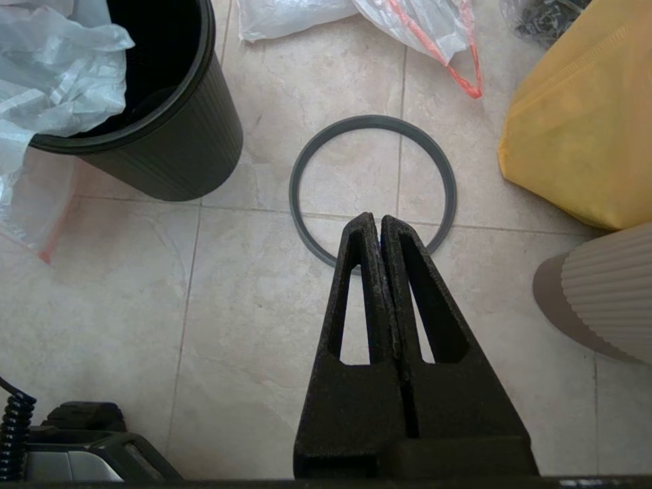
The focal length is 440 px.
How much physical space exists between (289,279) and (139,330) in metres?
0.235

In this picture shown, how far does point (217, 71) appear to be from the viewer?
19.42 inches

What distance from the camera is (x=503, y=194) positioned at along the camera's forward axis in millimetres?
667

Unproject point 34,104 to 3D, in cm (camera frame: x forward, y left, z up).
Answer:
(46.4, 30.7, 14.7)

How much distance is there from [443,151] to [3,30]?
0.567 meters

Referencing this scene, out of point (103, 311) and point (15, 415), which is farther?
point (103, 311)

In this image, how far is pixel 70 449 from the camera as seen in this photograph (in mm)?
389

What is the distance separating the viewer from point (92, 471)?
38.2cm

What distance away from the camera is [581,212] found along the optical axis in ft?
1.863

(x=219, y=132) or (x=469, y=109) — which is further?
(x=469, y=109)

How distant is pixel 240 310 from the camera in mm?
653

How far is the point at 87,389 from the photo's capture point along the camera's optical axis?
641 mm

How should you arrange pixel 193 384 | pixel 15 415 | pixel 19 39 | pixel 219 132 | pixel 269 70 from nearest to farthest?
pixel 15 415 → pixel 19 39 → pixel 219 132 → pixel 193 384 → pixel 269 70

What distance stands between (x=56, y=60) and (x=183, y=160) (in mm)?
163

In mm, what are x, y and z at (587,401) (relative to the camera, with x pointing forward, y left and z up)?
(610, -384, -230)

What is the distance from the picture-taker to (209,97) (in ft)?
1.613

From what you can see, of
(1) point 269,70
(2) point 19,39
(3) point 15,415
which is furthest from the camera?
(1) point 269,70

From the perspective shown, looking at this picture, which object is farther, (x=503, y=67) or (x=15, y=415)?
(x=503, y=67)

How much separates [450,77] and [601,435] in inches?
23.32

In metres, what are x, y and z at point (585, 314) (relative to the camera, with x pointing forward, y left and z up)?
(0.532, -0.331, -0.089)

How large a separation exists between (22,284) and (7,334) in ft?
0.247

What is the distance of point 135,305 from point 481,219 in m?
0.544

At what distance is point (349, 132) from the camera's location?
69.4 centimetres
